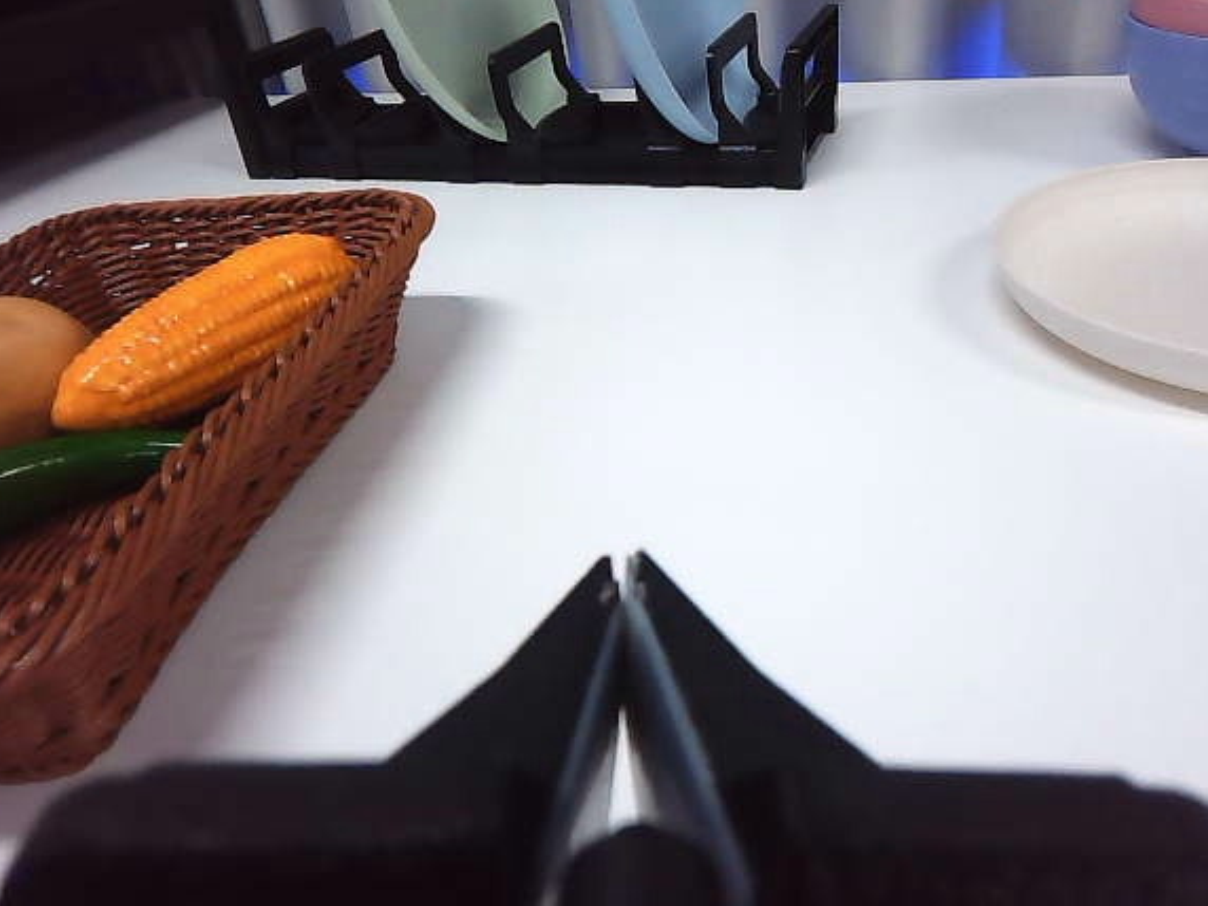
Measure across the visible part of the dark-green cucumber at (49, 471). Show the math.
Real size ~ 2.4 cm
Opposite edges: (38, 440), (64, 512)
Apparent size = sqrt((64 - 38)**2 + (512 - 440)**2) = 77 px
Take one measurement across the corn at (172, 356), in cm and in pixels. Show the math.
Real size ~ 12.3 cm
Opposite edges: (58, 427), (344, 251)
Apparent size = sqrt((344 - 58)**2 + (427 - 251)**2) = 336 px
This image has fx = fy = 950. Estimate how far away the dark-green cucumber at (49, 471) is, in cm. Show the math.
Distance = focal length * real size / apparent size = 950 * 2.4 / 77 = 29.6 cm
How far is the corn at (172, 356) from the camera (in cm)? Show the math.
Distance = focal length * real size / apparent size = 950 * 12.3 / 336 = 34.8 cm
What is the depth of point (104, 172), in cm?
72.2
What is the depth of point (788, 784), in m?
0.06
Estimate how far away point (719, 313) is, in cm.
42.3
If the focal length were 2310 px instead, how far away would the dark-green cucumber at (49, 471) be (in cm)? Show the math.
Distance = focal length * real size / apparent size = 2310 * 2.4 / 77 = 72.0 cm
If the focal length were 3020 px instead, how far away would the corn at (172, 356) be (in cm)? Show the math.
Distance = focal length * real size / apparent size = 3020 * 12.3 / 336 = 110.6 cm
